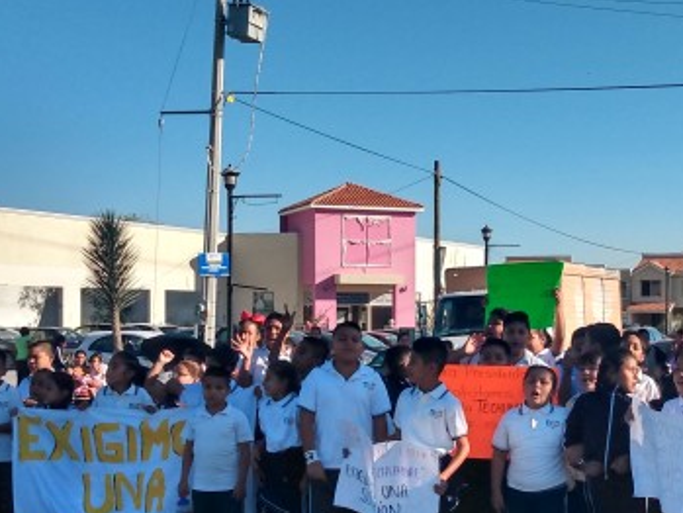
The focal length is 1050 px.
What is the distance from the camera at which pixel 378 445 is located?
694 cm

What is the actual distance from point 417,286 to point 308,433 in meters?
51.0

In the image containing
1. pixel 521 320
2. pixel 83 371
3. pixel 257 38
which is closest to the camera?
pixel 521 320

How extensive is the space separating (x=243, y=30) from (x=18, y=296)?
29.5 meters

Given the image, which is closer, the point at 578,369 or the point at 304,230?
the point at 578,369

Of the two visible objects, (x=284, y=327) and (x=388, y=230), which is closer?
(x=284, y=327)

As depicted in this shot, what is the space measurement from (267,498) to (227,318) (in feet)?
74.7

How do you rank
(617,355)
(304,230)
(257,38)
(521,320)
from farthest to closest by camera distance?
(304,230) → (257,38) → (521,320) → (617,355)

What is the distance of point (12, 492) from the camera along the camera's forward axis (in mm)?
8490

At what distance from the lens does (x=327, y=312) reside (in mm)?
51316

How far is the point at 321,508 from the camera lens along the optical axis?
7262mm

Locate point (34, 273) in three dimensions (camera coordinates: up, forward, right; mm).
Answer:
(-884, 51547, -14391)

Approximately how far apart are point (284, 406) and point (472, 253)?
62584mm

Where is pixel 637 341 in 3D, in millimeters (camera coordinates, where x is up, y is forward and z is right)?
(-655, 7926, 2279)

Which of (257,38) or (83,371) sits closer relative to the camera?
(83,371)

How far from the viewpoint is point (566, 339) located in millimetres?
17649

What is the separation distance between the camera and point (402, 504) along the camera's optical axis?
679 centimetres

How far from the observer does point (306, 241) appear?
175 ft

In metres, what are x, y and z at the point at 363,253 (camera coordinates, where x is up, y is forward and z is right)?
(0.10, 53.71, 1.15)

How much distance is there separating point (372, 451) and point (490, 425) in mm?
1537

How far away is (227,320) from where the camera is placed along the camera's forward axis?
99.2 ft

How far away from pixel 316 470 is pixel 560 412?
1.72 m

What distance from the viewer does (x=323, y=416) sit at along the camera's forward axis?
7.30m
